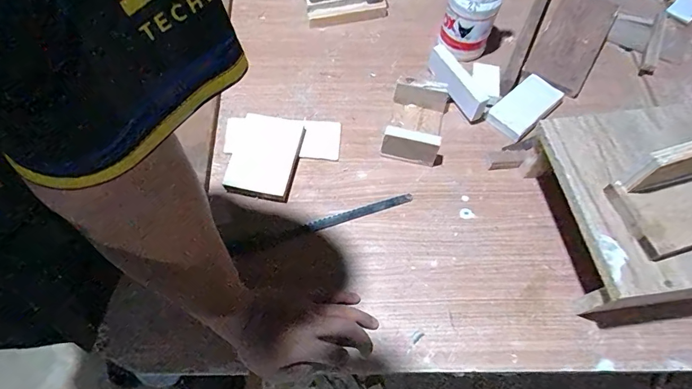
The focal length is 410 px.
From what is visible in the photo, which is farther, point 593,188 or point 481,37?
point 481,37

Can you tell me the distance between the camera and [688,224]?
0.42 meters

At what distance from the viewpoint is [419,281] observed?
52.2 centimetres

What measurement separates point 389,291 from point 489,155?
253 mm

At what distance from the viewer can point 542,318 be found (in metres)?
0.50

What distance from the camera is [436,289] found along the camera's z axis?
0.52 m

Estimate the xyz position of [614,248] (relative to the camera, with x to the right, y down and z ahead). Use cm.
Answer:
(28.0, 5.6, 43.1)

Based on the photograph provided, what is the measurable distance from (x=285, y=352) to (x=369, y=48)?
525 millimetres

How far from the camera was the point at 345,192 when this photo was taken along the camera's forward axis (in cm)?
58.2

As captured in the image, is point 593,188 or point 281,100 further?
point 281,100

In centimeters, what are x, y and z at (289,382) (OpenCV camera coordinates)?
(-15.5, 51.6, 110.9)

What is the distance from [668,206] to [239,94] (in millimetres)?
574

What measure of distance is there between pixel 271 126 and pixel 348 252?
23.6 centimetres

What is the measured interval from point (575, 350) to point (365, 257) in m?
0.27

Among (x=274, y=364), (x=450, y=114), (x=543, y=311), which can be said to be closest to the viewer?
(x=274, y=364)

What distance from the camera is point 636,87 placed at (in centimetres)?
69.9

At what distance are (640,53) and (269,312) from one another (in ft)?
2.38

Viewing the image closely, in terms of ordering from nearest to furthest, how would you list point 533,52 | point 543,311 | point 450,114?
point 543,311, point 450,114, point 533,52

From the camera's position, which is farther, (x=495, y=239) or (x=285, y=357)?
(x=495, y=239)

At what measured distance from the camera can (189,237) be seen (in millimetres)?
480

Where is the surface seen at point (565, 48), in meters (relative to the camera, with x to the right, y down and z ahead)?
(0.368, -0.245, 0.704)

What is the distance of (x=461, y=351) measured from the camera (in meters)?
0.48

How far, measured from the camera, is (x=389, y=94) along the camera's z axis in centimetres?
66.0
